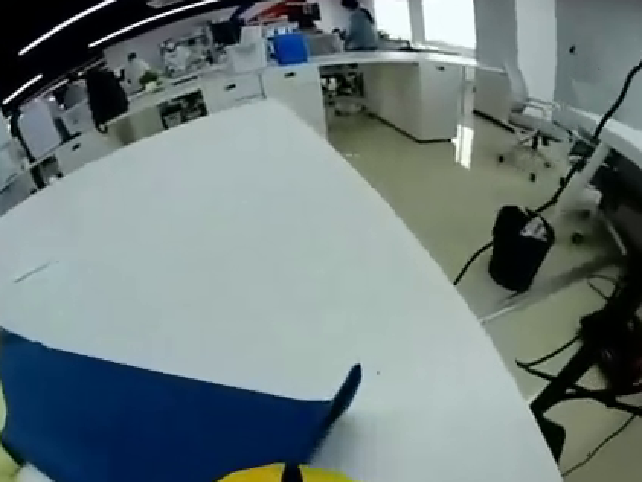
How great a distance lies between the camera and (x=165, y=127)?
13.598ft

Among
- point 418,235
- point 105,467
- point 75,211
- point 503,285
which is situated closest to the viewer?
point 105,467

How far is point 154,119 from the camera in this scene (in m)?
3.85

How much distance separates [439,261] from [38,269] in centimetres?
144.5

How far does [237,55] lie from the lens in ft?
6.20

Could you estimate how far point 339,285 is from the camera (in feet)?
0.79

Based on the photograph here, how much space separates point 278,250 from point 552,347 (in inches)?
49.14

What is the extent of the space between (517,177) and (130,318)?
2.51m

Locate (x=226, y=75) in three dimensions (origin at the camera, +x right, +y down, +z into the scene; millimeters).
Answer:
(-583, -1153, 1920)

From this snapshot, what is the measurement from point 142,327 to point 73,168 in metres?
2.32

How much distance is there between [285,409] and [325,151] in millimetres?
338

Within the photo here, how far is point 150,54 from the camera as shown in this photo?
13.851 ft

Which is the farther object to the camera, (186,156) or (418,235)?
(418,235)

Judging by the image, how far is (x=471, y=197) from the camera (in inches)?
72.76

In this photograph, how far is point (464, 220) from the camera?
1.66 meters

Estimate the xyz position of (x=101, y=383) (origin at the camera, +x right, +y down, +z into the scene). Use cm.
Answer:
(-16.2, 9.8, 18.0)

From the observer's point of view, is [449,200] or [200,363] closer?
[200,363]

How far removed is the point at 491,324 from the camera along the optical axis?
3.644 ft

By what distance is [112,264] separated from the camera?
0.30 meters

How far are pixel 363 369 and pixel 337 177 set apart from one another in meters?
0.23

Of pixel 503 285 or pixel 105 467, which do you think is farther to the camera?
pixel 503 285

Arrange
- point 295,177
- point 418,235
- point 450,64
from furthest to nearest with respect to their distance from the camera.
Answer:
1. point 450,64
2. point 418,235
3. point 295,177

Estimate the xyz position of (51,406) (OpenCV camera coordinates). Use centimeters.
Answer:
(-21.2, 11.7, 16.2)
